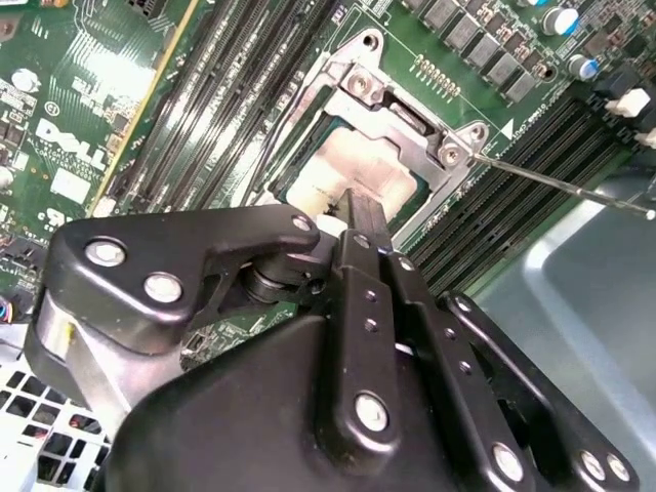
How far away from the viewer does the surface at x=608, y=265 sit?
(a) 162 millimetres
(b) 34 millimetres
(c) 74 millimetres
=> a
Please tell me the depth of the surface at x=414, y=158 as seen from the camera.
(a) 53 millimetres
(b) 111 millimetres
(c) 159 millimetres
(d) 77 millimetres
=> c
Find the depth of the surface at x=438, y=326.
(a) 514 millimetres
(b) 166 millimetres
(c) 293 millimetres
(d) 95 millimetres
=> d
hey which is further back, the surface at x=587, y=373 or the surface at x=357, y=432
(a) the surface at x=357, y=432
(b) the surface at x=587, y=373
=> b
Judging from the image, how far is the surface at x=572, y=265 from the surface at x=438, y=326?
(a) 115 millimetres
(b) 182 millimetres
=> a
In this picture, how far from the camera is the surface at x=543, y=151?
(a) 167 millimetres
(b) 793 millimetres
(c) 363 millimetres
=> a
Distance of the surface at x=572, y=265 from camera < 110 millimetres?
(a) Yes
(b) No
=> b
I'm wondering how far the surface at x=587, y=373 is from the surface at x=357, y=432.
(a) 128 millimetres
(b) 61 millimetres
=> a
